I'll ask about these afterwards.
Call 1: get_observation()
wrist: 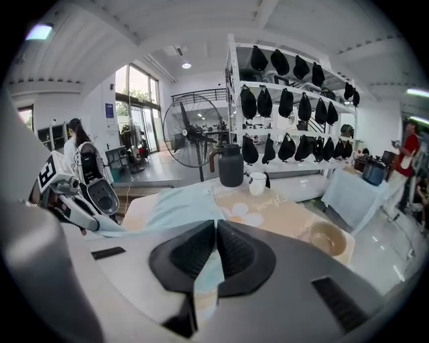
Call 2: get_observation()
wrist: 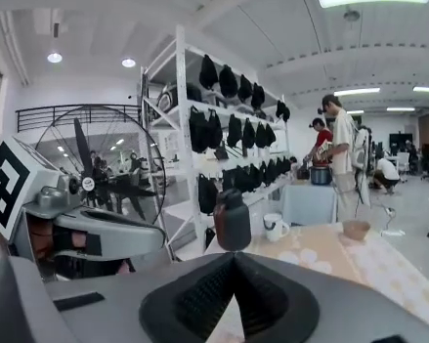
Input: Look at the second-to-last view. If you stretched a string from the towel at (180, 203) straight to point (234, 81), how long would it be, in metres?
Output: 0.962 meters
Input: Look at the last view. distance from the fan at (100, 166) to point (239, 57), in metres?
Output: 2.468 meters
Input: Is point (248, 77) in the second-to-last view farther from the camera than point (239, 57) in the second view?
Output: nope
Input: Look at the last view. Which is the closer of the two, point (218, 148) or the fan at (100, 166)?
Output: the fan at (100, 166)
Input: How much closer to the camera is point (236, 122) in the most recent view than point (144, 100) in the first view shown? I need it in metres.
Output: 2.400 meters
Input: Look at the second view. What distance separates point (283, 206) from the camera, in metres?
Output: 1.670 meters
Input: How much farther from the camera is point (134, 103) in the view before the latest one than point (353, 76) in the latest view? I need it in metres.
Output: 0.688 meters
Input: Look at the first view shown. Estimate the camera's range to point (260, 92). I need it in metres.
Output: 0.675 meters
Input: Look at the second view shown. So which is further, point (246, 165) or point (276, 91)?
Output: point (276, 91)
